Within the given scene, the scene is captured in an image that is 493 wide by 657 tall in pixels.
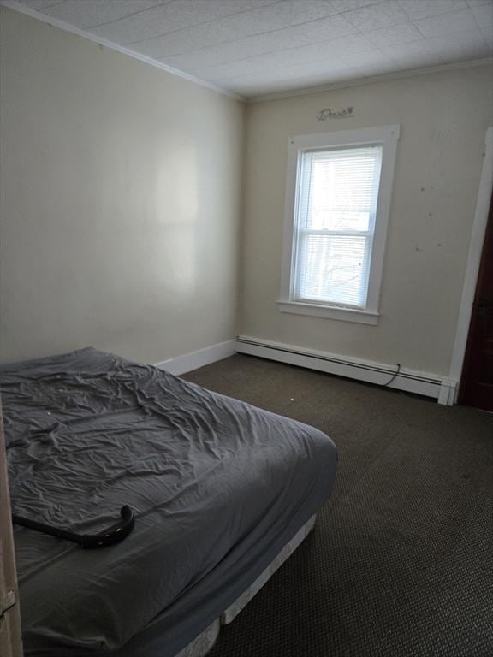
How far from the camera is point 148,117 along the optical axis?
3.31 metres

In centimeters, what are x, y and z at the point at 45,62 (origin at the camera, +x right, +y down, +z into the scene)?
(-126, -166, 261)

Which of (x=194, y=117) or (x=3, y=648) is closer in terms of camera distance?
(x=3, y=648)

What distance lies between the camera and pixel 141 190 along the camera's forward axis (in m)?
3.37

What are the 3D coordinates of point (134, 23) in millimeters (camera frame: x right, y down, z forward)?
(-700, -1912, 2607)

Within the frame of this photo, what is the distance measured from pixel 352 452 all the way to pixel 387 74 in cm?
302

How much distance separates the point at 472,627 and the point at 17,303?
2858 mm

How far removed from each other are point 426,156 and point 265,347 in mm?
2343

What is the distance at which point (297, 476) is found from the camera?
1644 mm

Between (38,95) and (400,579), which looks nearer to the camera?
(400,579)

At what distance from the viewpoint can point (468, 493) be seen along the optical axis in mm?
2305

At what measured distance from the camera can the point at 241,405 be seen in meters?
2.04

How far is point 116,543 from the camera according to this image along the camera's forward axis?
116 centimetres

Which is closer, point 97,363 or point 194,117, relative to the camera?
point 97,363

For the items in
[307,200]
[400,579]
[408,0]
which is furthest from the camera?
[307,200]

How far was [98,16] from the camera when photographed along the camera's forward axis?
2535mm

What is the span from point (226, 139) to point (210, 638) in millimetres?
3992

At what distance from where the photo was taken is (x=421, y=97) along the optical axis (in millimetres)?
3334

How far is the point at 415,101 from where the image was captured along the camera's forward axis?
3.37m

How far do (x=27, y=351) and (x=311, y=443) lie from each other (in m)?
2.03

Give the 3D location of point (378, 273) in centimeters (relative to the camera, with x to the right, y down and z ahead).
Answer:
(118, -49, 371)

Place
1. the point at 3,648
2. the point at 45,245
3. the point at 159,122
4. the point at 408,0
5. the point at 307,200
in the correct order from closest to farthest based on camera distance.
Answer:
the point at 3,648 → the point at 408,0 → the point at 45,245 → the point at 159,122 → the point at 307,200

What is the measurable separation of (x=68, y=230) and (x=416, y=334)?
2.91 meters
